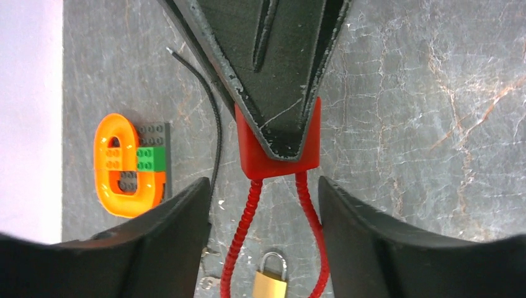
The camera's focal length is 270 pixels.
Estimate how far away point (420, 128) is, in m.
0.226
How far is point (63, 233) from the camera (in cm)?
49.7
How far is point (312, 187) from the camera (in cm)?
27.1
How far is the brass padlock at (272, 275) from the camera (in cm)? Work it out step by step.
Real size ≈ 3.2 cm
Edge pixels: (255, 275), (285, 275)
Size in the image = 285 - 255 = 30 px
Depth = focal length · real size / size in the image = 270 · 3.2 / 30 = 28.8 cm
